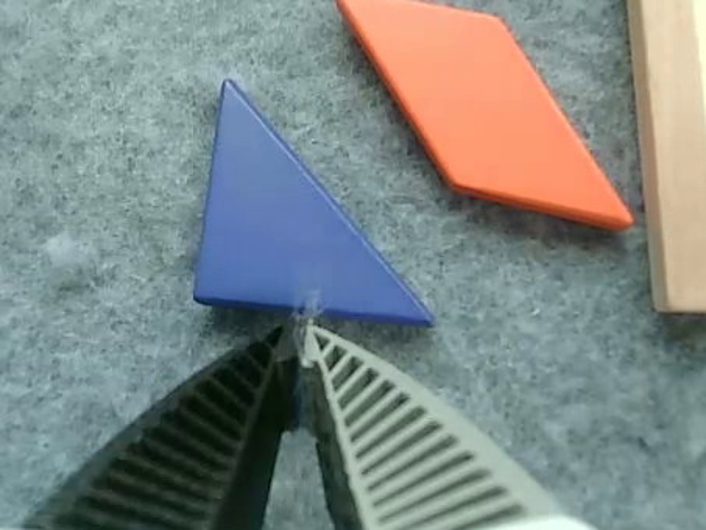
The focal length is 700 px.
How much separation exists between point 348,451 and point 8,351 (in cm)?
8.6

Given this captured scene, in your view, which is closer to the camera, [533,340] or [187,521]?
[187,521]

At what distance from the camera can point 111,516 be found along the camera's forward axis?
0.278ft

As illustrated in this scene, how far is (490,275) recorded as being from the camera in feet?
0.454

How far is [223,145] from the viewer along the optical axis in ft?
0.448

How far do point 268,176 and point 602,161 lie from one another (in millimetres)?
65

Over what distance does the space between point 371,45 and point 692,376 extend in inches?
3.40

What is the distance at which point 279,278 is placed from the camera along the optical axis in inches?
5.21

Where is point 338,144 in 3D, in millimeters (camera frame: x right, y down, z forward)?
(-3, -25, 145)

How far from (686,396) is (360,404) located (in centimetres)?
6.7

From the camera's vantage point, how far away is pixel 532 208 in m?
0.133

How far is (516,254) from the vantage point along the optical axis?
0.139m

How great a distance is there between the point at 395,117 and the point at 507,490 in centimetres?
8.2

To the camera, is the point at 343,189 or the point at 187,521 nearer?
the point at 187,521

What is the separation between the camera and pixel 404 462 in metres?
0.092

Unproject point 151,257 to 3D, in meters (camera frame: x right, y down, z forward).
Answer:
(-0.042, -0.001, 0.145)

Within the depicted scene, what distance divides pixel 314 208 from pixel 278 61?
0.119 ft

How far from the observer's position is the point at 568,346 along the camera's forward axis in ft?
0.445

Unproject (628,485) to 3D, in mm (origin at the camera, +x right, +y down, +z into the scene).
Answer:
(50, 40, 132)

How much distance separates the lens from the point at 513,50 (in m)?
0.134

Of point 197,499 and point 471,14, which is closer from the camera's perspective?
point 197,499
